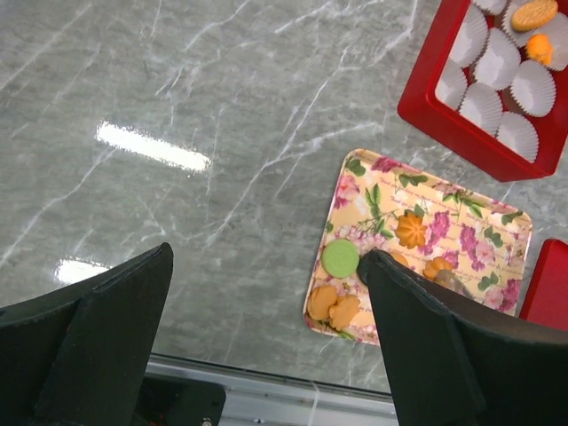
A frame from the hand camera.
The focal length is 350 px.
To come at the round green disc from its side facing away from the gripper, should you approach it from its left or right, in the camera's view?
Right
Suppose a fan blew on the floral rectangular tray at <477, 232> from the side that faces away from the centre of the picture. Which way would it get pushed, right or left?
Left
